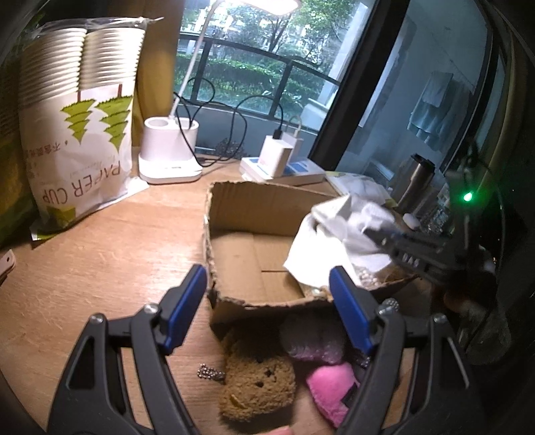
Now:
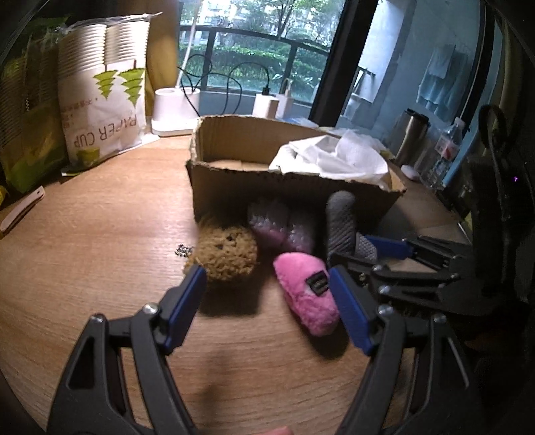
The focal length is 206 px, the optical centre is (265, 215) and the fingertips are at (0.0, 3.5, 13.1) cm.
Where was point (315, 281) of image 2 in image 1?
[348, 397]
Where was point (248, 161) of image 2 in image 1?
[262, 234]
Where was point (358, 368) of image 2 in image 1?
out of view
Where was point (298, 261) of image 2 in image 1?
[333, 382]
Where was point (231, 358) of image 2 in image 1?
out of view
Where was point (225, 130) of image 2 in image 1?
[237, 198]
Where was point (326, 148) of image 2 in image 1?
[348, 215]
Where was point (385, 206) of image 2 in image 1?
[401, 288]
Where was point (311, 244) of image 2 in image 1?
[342, 354]
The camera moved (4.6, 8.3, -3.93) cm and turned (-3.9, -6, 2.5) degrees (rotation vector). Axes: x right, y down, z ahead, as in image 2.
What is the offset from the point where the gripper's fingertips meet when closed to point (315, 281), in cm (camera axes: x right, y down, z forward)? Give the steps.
Same point in image 1: (348, 397)
Lens distortion: too large to triangulate
Estimated depth ≈ 14.4 cm
Right of the camera ≈ 3.7 cm
Down from the camera ≈ 4.9 cm
Offset = (right, down, depth) - fingertips = (3.7, 4.9, 14.4) - (0.0, 3.5, 13.1) = (3.7, 1.4, 1.3) cm
Between the fingers? maybe
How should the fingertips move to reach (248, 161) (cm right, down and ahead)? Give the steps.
Same point in image 1: (262, 234)
Lens distortion: small
Corrected for the turn = (262, 234) rotated by (3.9, 6, -2.5) degrees = (284, 220)
Shift in y = 220 - 161 = 59 px
Pixels from centre = 220 - 215 = 5 px
Depth = (focal length × move down - pixels from centre × move ahead) / shift = (206 × 8.3 - 5 × (-3.93)) / 59 = (1709.8 - (-19.65)) / 59 = 1729.45 / 59 = 29.3 cm
Right of the camera ≈ -2.5 cm
Down from the camera ≈ -7.9 cm
Offset = (right, down, depth) - fingertips = (-2.5, -7.9, 29.3) - (0.0, 3.5, 13.1) = (-2.5, -11.4, 16.2) cm
Between the fingers? no
